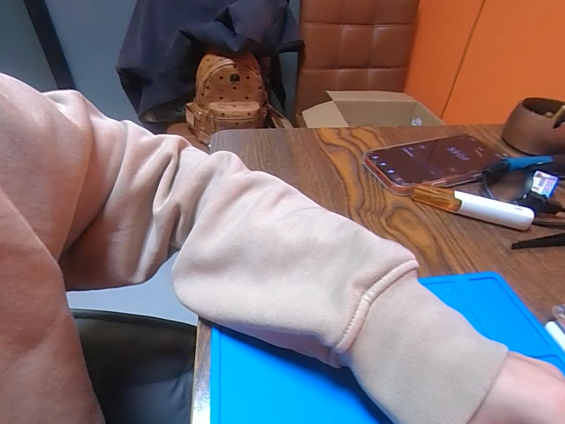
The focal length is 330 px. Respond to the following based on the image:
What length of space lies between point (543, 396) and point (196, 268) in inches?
7.87

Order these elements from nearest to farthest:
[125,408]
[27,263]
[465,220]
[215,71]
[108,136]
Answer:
1. [27,263]
2. [108,136]
3. [465,220]
4. [125,408]
5. [215,71]

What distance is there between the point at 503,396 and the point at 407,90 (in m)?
1.24

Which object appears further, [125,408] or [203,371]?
[125,408]

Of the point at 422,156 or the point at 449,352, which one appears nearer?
the point at 449,352

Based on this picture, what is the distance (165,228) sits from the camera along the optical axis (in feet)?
0.83

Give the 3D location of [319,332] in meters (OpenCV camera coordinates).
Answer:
(0.019, 0.062, 0.169)

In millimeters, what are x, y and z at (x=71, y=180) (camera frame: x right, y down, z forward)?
(-139, -21, 218)

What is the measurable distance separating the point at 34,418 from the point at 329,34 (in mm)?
1220

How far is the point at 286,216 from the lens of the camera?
23.2cm

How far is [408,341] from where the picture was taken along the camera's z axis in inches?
6.57

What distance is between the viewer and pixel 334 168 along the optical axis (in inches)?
15.32

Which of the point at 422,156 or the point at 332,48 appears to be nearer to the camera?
the point at 422,156

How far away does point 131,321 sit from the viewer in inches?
16.15

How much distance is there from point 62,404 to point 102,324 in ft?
0.54

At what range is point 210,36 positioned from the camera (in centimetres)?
88.5

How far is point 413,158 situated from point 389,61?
3.215ft

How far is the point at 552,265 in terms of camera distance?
285mm

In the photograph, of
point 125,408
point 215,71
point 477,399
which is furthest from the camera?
point 215,71

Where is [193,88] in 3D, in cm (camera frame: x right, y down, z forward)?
(-27.2, -37.6, 100.4)

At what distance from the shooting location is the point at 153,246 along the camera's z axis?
0.871ft

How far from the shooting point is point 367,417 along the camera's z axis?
185 mm

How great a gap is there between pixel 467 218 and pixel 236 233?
236 millimetres
